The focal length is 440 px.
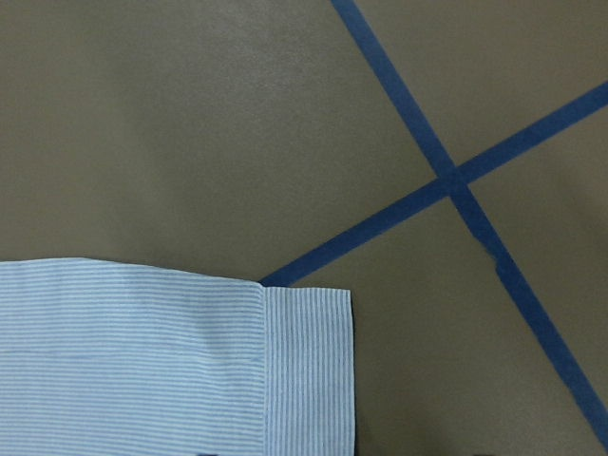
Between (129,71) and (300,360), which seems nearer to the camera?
(300,360)

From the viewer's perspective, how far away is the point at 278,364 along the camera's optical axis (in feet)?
0.722

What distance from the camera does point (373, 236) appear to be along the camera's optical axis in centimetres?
22.0

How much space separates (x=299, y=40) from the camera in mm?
233

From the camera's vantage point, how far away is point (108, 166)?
9.67 inches

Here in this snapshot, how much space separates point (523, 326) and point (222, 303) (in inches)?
5.81

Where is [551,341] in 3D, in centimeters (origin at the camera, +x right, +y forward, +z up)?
(11.6, 20.6, -5.4)

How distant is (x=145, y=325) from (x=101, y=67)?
14.8cm

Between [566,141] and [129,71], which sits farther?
[129,71]

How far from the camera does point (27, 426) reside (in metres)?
0.243

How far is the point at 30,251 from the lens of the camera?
0.250m

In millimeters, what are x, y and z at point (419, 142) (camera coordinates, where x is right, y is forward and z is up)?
(57, 219, 42)

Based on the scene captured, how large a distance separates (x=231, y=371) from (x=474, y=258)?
5.26 inches

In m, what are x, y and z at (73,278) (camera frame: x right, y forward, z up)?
(-0.128, 0.243, -0.029)

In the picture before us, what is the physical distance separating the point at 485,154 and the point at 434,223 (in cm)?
4.2

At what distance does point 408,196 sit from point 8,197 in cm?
22.7

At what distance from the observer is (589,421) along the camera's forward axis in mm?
202

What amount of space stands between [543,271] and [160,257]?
0.194 meters

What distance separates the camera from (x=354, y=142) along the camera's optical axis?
22.5 centimetres

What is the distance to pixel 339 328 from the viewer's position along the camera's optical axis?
0.712 ft
